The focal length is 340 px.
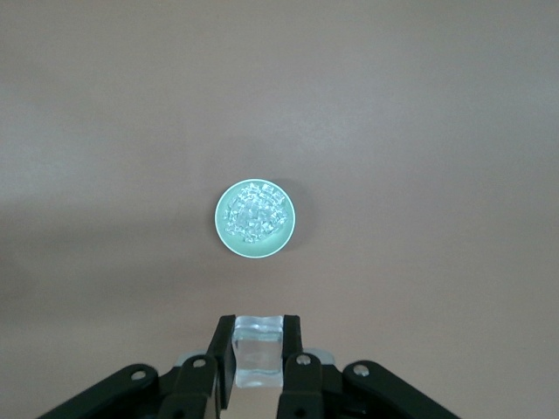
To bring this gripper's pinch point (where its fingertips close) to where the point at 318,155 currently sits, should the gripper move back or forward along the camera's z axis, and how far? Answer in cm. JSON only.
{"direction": "forward", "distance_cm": 44.7}

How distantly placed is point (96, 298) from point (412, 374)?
24.92 inches

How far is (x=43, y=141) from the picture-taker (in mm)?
595

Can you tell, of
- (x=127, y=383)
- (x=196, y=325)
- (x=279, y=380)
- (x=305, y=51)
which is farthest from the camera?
(x=196, y=325)

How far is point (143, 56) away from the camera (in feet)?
1.907

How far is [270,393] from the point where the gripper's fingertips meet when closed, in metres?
0.585

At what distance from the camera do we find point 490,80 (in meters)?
0.601

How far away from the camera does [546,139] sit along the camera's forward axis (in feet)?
2.024

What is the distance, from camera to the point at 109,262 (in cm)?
62.6

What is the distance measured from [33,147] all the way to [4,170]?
6.7 cm

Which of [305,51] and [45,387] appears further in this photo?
[45,387]

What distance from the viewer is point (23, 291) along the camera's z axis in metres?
0.628

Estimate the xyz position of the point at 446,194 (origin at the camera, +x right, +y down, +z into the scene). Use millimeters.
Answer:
(307, -31, 625)

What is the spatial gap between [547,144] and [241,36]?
1.933ft

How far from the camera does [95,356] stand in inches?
25.51

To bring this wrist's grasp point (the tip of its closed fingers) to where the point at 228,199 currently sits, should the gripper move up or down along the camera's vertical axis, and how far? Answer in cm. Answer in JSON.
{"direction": "up", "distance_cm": 7.9}

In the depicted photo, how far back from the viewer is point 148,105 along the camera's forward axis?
1.942 ft

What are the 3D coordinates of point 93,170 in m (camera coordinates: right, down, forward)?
(-0.337, -0.072, 0.604)

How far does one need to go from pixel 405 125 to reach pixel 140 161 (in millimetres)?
482

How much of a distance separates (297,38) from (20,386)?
32.89 inches

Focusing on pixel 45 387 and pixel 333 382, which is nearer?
pixel 333 382

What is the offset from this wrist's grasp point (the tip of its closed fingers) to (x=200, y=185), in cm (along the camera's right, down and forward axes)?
(-13.6, -10.6, 44.9)

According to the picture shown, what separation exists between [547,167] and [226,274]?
631mm

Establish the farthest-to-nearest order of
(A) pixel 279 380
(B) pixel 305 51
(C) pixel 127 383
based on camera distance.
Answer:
(B) pixel 305 51, (A) pixel 279 380, (C) pixel 127 383

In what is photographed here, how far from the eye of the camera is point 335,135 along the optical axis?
23.89 inches

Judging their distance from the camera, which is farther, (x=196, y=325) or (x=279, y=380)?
(x=196, y=325)

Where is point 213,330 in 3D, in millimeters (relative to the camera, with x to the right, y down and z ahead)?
(-130, 230, 647)
